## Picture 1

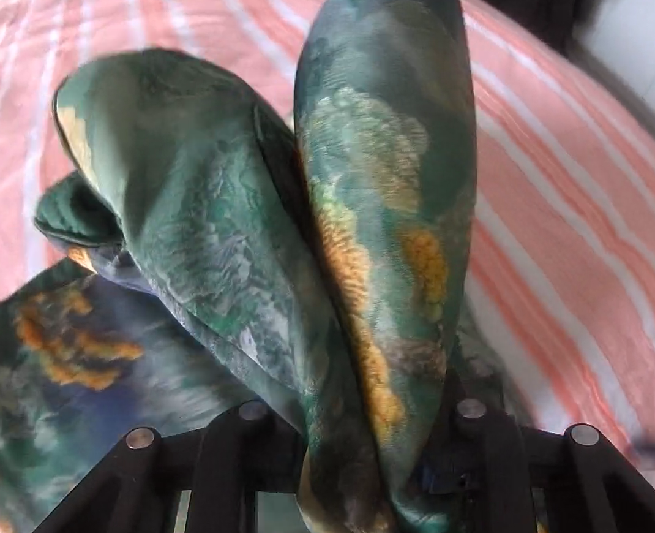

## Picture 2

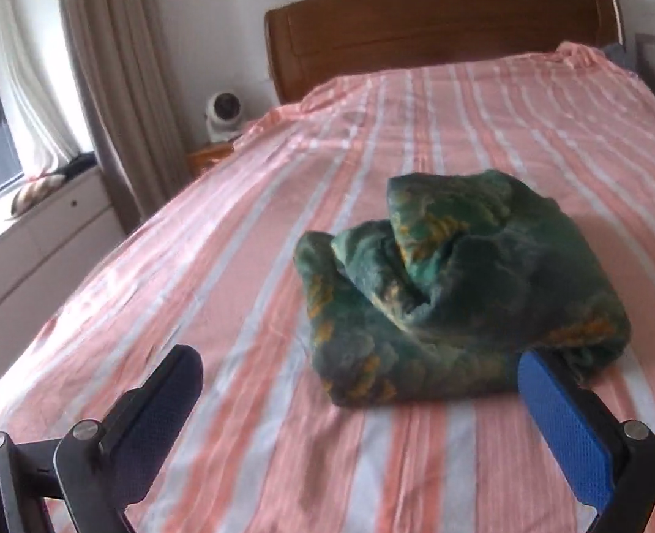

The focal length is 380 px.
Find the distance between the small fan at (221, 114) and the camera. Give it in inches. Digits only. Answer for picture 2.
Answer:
82.4
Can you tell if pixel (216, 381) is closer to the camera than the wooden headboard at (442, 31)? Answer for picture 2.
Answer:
Yes
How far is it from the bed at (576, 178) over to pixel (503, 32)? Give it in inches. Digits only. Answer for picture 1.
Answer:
17.0
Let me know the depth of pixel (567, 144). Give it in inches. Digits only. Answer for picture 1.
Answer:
19.8
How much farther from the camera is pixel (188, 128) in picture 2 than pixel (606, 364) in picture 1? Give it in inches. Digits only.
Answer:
80.1
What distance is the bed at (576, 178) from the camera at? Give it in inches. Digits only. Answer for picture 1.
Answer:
18.6
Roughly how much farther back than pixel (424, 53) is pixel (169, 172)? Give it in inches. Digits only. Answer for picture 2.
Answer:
22.3
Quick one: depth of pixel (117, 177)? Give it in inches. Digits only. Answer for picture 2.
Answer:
76.5
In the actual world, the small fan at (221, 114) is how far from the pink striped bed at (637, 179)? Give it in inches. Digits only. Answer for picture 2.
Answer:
83.3
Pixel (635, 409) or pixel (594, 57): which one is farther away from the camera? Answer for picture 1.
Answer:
pixel (594, 57)
